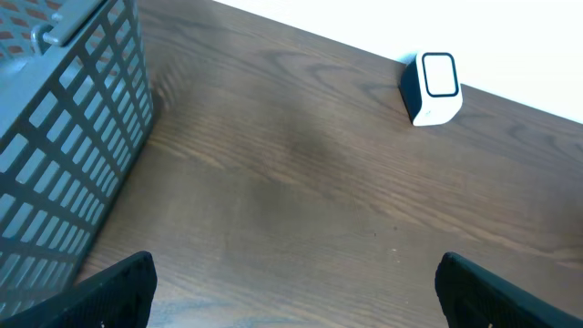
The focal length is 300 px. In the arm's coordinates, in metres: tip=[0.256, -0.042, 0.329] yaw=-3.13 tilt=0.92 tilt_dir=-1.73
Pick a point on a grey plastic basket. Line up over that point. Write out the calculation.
Grey plastic basket: at (76, 97)
Where the gripper would land: (237, 294)
Error right in the image ~ -0.152 m
Error up in the image ~ 0.138 m
Image right, in the arm's axes = (cos(yaw), sin(yaw)) = (cos(-3.13), sin(-3.13)) = (-1.000, -0.012)
Image up, in the arm's axes = (-sin(yaw), cos(yaw)) = (0.012, -1.000)
Move = error right * image right + error up * image up = -0.152 * (-1.000, -0.012) + 0.138 * (0.012, -1.000) = (0.154, -0.136) m
Goal = tip + move = (0.256, -0.042) + (0.154, -0.136) = (0.410, -0.178) m
Length of the move = sqrt(0.154**2 + (-0.136)**2) = 0.205 m
Already lined up (within 0.02 m)? 0.205 >= 0.02, so no
